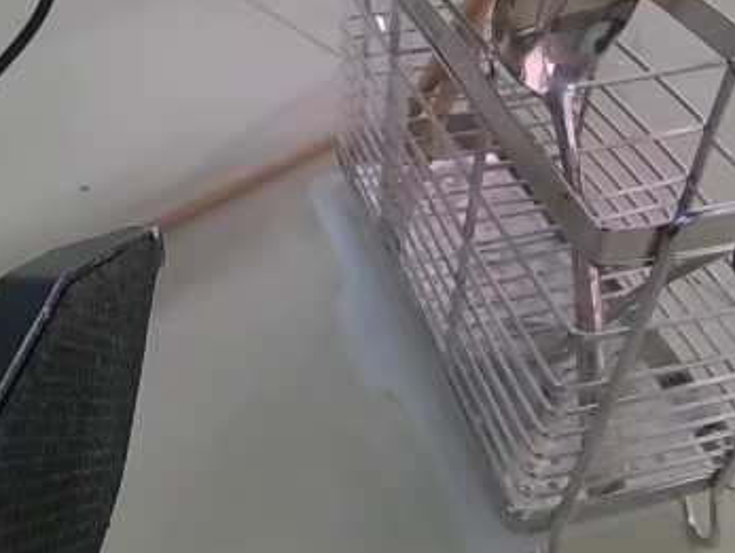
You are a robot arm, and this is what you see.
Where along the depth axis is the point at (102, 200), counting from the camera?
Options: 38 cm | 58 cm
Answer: 38 cm
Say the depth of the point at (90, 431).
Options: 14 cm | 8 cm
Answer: 8 cm
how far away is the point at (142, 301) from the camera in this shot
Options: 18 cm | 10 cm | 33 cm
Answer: 10 cm
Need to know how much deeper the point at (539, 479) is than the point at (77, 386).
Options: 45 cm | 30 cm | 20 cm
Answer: 20 cm
